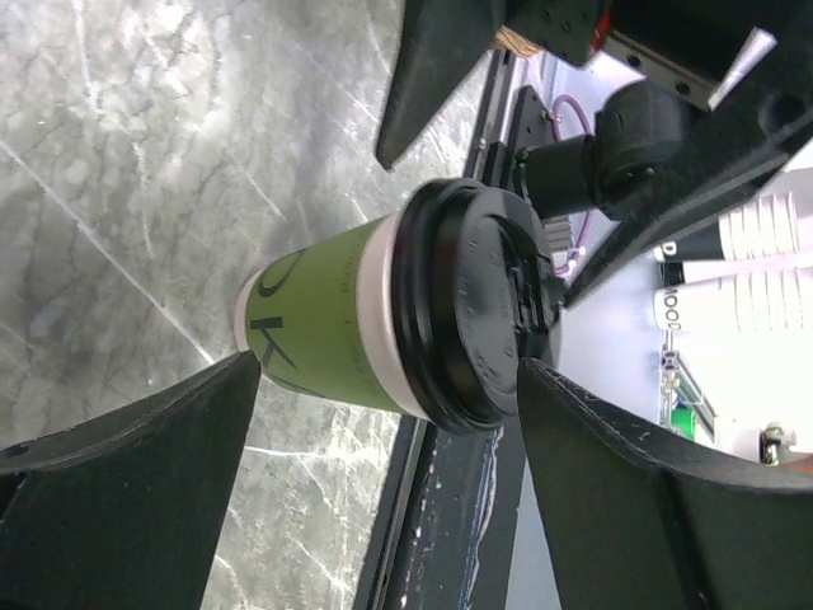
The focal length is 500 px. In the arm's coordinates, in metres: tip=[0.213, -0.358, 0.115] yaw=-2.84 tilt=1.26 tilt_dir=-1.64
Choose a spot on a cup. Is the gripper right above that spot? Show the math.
Cup: at (410, 314)
Going straight down, the gripper lands at: (385, 367)
Gap right in the picture ≈ -0.003 m
Gap up in the picture ≈ 0.014 m
Picture right, in the arm's axes = (cos(yaw), sin(yaw)) = (cos(-2.84), sin(-2.84)) = (-0.955, -0.297)
Picture up, in the arm's axes = (-sin(yaw), cos(yaw)) = (0.297, -0.955)
Move = gap right · picture right + gap up · picture up = -0.003 · (-0.955, -0.297) + 0.014 · (0.297, -0.955) = (0.007, -0.012) m
Goal = tip + move = (0.213, -0.358) + (0.007, -0.012) = (0.220, -0.370) m
Length of the move = √(0.007² + (-0.012)²) = 0.014 m
Lined up (within 0.02 m)? 0.014 < 0.02, so yes
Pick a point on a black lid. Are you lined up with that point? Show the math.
Black lid: at (478, 291)
Going straight down, the gripper lands at: (385, 367)
Gap right in the picture ≈ 0.019 m
Gap up in the picture ≈ 0.023 m
Picture right, in the arm's axes = (cos(yaw), sin(yaw)) = (cos(-2.84), sin(-2.84)) = (-0.955, -0.297)
Picture up, in the arm's axes = (-sin(yaw), cos(yaw)) = (0.297, -0.955)
Move = gap right · picture right + gap up · picture up = 0.019 · (-0.955, -0.297) + 0.023 · (0.297, -0.955) = (-0.011, -0.028) m
Goal = tip + move = (0.213, -0.358) + (-0.011, -0.028) = (0.202, -0.386) m
Length of the move = √((-0.011)² + (-0.028)²) = 0.030 m
Lined up (within 0.02 m)? 0.030 ≥ 0.02, so no
